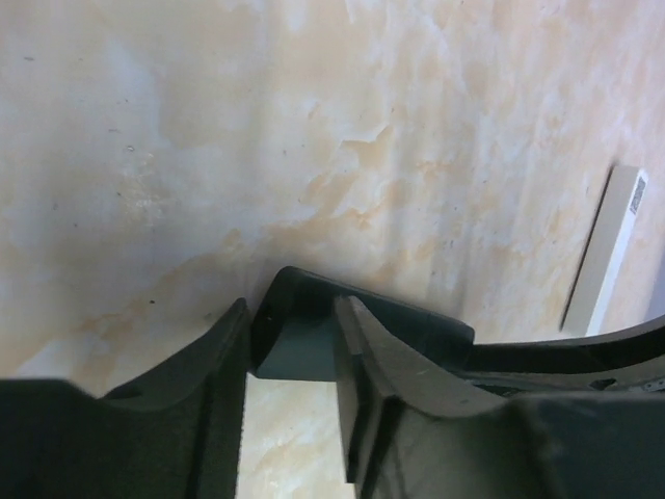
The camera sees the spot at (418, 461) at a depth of 2.7 inches.
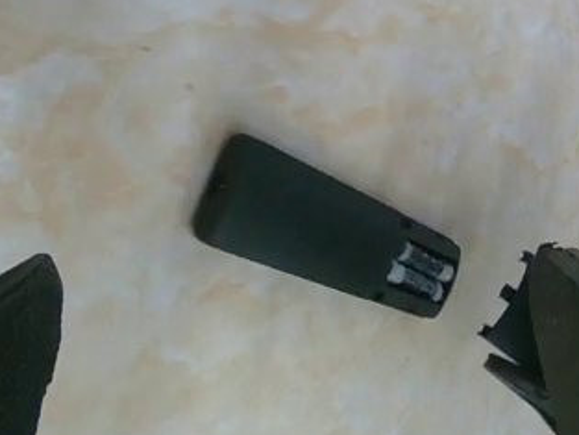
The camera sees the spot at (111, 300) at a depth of 9.8 inches.
